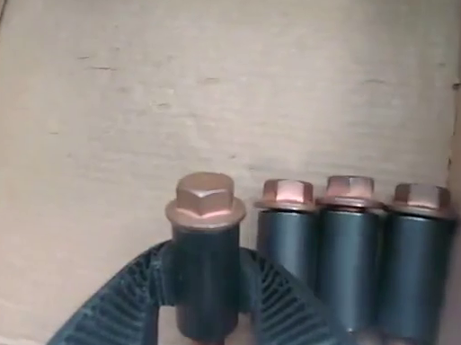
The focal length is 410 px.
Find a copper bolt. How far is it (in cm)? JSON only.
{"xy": [283, 194], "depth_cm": 13.2}
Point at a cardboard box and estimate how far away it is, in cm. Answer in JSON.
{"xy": [137, 75], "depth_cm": 16.8}
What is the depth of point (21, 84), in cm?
17.5
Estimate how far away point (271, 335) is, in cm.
8.9
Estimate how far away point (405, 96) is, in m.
0.151
